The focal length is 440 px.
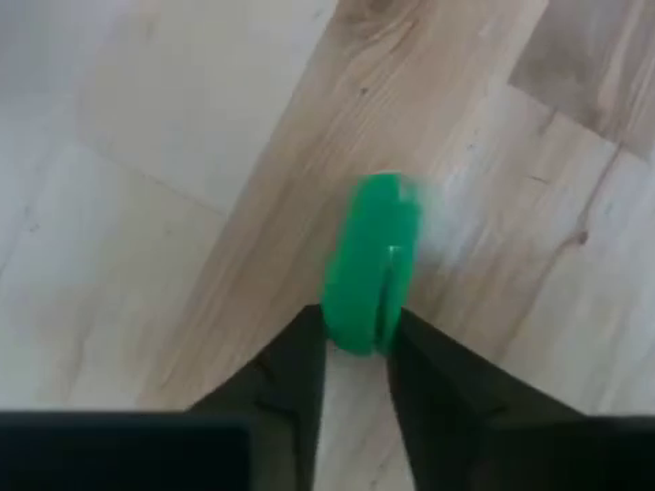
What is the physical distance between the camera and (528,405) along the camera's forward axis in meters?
0.062

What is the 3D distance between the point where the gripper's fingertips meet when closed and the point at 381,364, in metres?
0.012

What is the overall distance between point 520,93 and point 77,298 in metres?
0.117

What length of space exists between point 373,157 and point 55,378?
0.095 meters

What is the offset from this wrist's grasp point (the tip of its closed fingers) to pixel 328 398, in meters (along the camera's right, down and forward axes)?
(-0.007, 0.019, 0.002)

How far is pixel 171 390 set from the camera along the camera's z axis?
109mm

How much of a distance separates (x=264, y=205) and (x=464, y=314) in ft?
0.183

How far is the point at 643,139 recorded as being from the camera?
4.25 inches

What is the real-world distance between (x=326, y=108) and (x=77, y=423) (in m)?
0.086

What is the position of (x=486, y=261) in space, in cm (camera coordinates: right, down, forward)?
(3.9, 0.4, 10.9)

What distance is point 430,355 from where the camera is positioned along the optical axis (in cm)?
7.9

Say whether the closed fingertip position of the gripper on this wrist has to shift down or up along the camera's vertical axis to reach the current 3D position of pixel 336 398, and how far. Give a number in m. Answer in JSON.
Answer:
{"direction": "down", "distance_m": 0.019}

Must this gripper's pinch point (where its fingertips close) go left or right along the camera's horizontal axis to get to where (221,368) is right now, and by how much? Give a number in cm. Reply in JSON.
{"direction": "left", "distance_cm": 3.3}

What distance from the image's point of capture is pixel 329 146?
0.345ft

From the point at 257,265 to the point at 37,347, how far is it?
2.29 inches

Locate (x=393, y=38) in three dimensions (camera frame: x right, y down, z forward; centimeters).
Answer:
(1.5, -4.8, 10.3)

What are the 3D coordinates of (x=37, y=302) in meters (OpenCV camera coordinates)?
(-0.071, 0.014, 0.105)

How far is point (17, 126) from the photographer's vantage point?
0.101 m

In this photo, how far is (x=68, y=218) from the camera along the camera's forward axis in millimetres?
104

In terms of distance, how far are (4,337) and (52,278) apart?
19 mm

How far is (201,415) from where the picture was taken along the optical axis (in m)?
0.036

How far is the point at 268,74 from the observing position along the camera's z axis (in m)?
0.103
